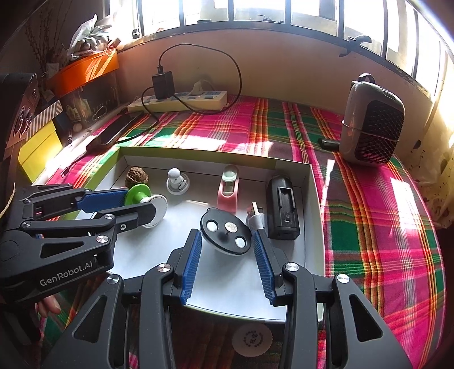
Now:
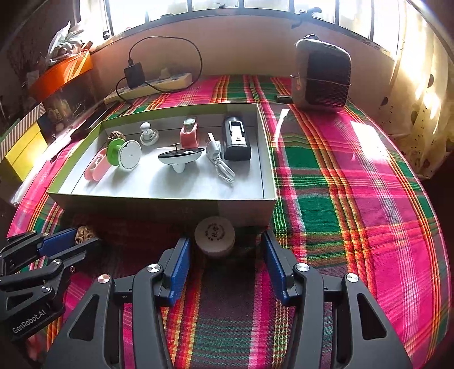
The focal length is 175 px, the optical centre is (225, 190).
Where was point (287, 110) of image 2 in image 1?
[332, 162]
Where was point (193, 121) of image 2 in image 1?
[234, 175]
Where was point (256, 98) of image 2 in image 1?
[299, 140]
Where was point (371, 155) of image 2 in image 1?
[406, 226]
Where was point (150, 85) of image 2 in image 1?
[180, 100]
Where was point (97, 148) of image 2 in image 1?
[114, 178]
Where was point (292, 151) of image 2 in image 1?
[337, 227]
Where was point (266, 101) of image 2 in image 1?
[310, 146]
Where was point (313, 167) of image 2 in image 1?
[355, 250]
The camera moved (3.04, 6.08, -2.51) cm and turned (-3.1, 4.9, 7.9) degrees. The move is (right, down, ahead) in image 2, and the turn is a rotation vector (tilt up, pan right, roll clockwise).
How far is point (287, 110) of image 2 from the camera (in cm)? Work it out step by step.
Match in image 1: (332, 162)
Lens distortion: too large to triangulate
Depth ≈ 26.3 cm
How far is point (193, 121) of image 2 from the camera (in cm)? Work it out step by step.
Match in image 1: (234, 175)
Lens distortion: too large to triangulate
Depth ≈ 19.8 cm
